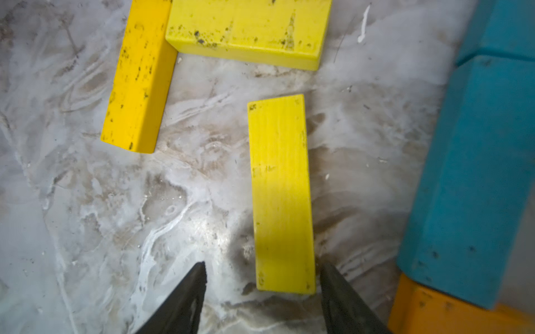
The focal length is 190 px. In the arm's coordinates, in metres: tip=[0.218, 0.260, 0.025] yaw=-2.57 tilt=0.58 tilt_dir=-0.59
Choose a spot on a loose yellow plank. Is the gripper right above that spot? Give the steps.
Loose yellow plank: pixel (281, 193)
Spot straight below the gripper: (264, 272)
Offset right in the picture ~ 0.009 m
Offset up in the picture ~ 0.037 m
Picture right, in the arm's axes = (cos(yaw), sin(yaw)) = (cos(-2.57), sin(-2.57)) = (-0.841, -0.541)
Picture up, in the arm's axes = (-sin(yaw), cos(yaw)) = (0.541, -0.841)
Move = offset right * picture right + offset up * picture up = 0.009 * (-0.841, -0.541) + 0.037 * (0.541, -0.841) = (0.012, -0.036) m
New position = tip + move = (0.218, 0.260) + (0.012, -0.036) = (0.230, 0.224) m
Length of the move = sqrt(0.012**2 + (-0.036)**2) = 0.038 m
Lined up (within 0.02 m)? 0.038 >= 0.02, so no
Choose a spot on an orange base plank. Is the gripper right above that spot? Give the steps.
Orange base plank: pixel (434, 315)
Spot straight below the gripper: (264, 272)
Offset right in the picture ~ 0.071 m
Offset up in the picture ~ -0.006 m
Picture right, in the arm's axes = (cos(yaw), sin(yaw)) = (cos(-2.57), sin(-2.57)) = (-0.841, -0.541)
Picture up, in the arm's axes = (-sin(yaw), cos(yaw)) = (0.541, -0.841)
Move = offset right * picture right + offset up * picture up = 0.071 * (-0.841, -0.541) + (-0.006) * (0.541, -0.841) = (-0.063, -0.033) m
New position = tip + move = (0.218, 0.260) + (-0.063, -0.033) = (0.155, 0.227) m
Length of the move = sqrt((-0.063)**2 + (-0.033)**2) = 0.071 m
Lined up (within 0.02 m)? 0.071 >= 0.02, so no
